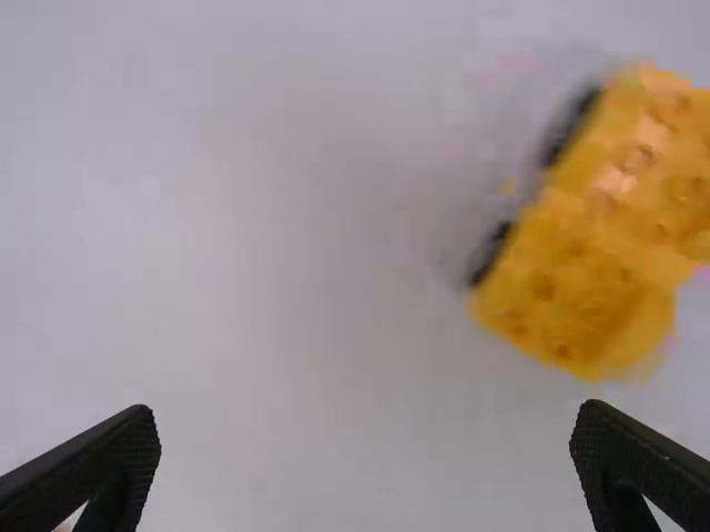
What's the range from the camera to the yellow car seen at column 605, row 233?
around 5.3 inches

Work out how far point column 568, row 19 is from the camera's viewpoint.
around 5.5 inches

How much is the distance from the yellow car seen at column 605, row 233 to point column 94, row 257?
around 9.1 inches

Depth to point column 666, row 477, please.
around 2.6 inches

